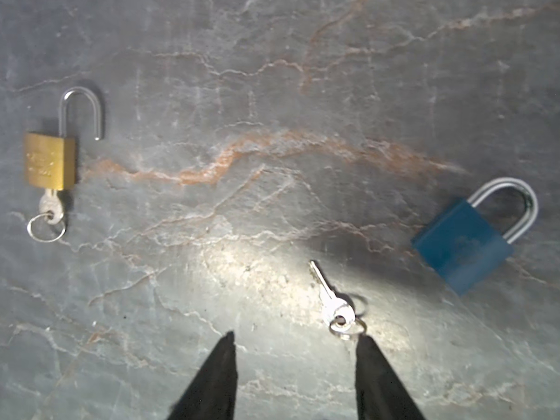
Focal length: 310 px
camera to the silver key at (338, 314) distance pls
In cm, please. 13.6 cm.
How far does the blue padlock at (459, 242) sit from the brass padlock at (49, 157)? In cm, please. 18.4 cm.
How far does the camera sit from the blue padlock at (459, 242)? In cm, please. 11.1 cm.
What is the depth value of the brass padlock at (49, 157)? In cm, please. 15.1 cm.
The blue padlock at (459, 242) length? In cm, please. 4.2 cm.
